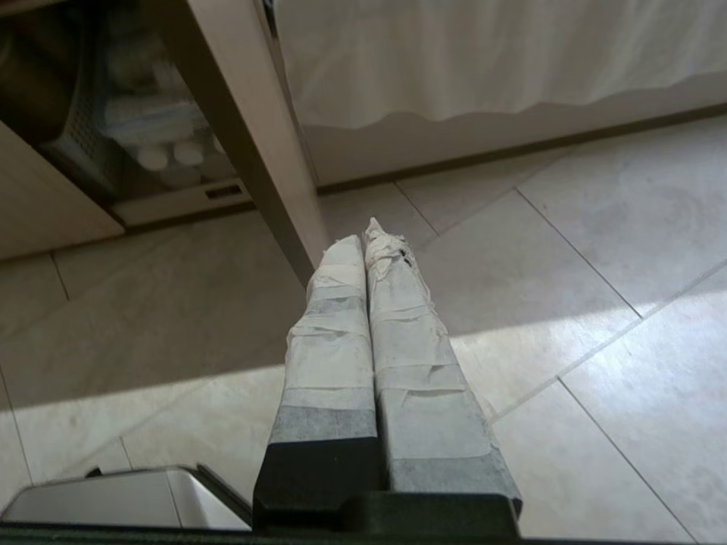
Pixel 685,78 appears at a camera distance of 872 millimetres.
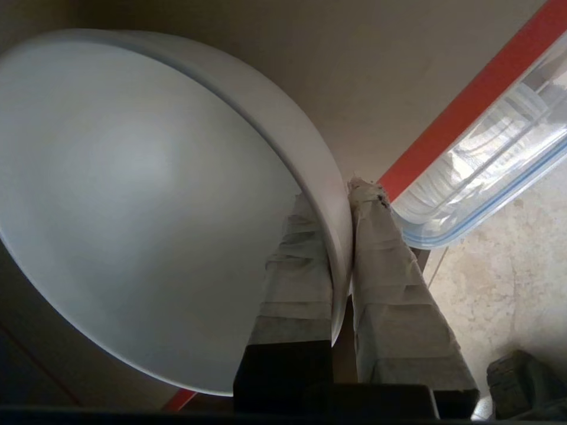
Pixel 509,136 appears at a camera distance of 285 millimetres.
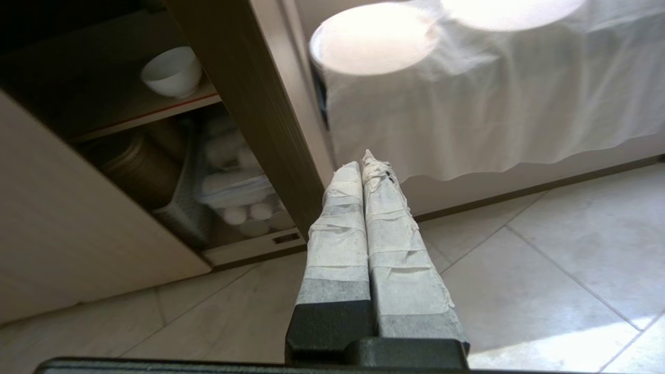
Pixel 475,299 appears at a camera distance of 797 millimetres.
